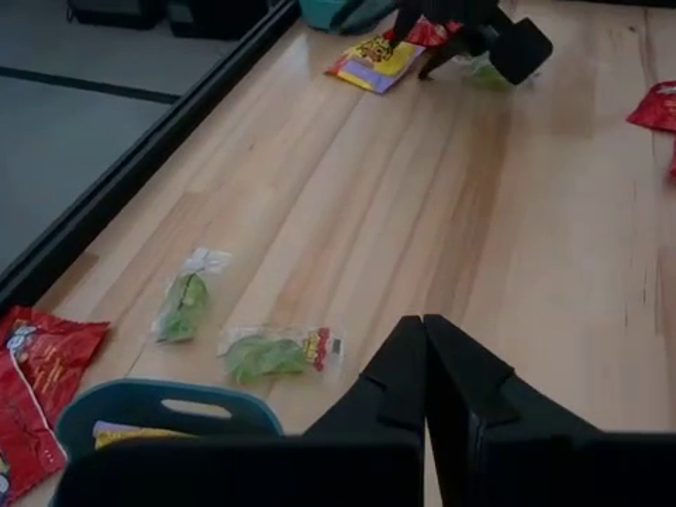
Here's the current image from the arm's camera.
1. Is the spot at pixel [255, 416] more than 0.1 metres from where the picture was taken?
Yes
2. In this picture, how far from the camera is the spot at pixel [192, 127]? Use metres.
About 0.42 metres
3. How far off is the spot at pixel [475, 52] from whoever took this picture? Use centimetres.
About 39 centimetres
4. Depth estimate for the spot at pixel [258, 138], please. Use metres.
About 0.41 metres
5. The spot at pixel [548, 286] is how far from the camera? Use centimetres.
About 28 centimetres
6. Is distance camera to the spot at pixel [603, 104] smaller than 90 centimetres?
Yes
